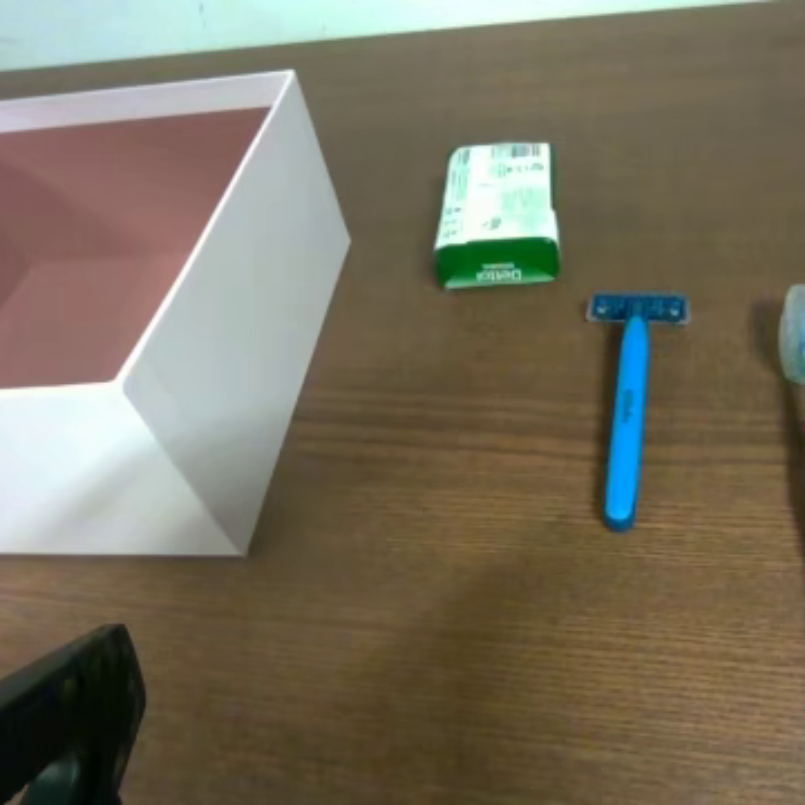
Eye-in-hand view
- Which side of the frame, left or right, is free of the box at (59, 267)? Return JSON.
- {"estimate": "right"}
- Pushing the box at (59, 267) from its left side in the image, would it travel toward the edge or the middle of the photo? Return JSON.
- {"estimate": "the middle"}
